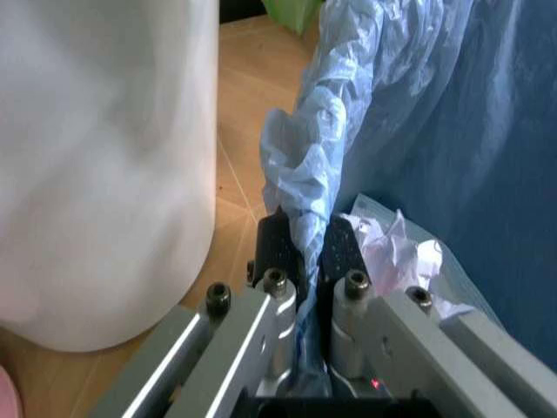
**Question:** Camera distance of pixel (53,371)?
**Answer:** 14.7 inches

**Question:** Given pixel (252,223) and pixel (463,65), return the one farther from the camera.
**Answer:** pixel (252,223)

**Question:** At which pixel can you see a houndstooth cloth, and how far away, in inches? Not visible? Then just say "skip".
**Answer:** skip

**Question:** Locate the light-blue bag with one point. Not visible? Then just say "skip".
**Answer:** (304,170)

